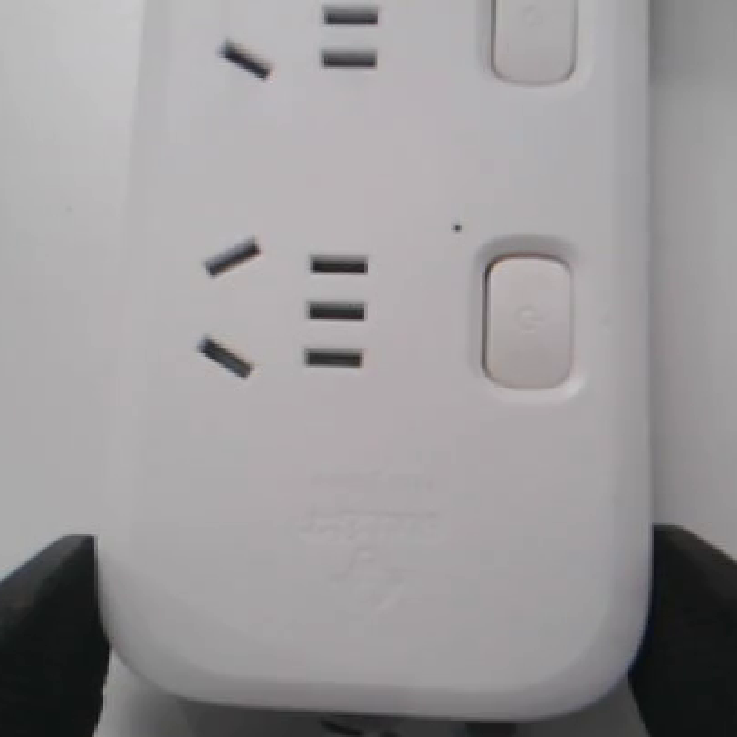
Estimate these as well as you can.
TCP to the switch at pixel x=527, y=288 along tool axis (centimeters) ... 1
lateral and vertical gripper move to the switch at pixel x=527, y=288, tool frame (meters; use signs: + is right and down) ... (+0.02, -0.04)
